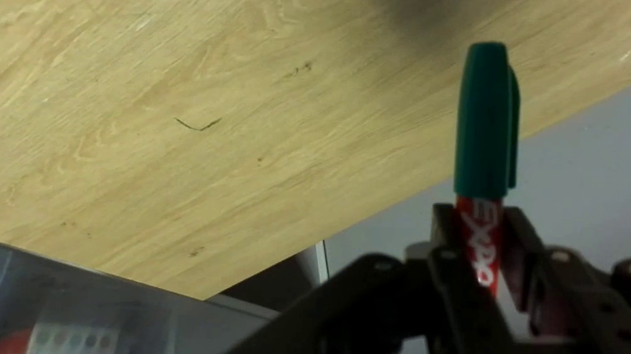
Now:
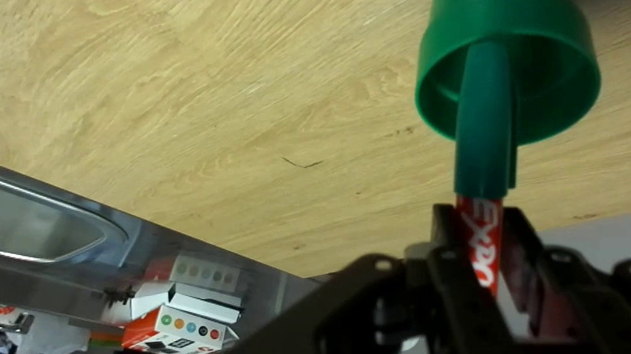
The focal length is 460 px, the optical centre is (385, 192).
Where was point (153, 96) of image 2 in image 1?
[20, 43]
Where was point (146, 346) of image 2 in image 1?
out of view
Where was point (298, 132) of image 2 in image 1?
[193, 80]
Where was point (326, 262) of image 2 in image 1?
[228, 270]
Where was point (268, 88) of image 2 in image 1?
[159, 21]
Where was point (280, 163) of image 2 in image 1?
[174, 127]
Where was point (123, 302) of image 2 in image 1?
out of view
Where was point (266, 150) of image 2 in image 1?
[158, 110]
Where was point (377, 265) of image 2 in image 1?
on the gripper
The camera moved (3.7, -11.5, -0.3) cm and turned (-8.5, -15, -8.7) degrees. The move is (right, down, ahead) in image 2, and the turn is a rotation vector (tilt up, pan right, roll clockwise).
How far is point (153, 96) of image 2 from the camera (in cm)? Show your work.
Same point in image 1: (20, 43)
Lens distortion: small
Corrected for the turn = (20, 43) rotated by (8.5, 15, 8.7) degrees = (197, -50)
Shift in y = -50 - 96 = -146 px
Pixels from centre = -50 - 192 = -242 px
Depth = (focal length · move down - pixels from centre · move ahead) / shift = (460 · (-11.5) - (-242) · (-0.3)) / (-146) = (-5290 - 72.6) / (-146) = -5362.6 / (-146) = 36.7 cm
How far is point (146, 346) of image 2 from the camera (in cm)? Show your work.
Same point in image 1: out of view, so can't triangulate
Estimated depth ≈ 102.0 cm
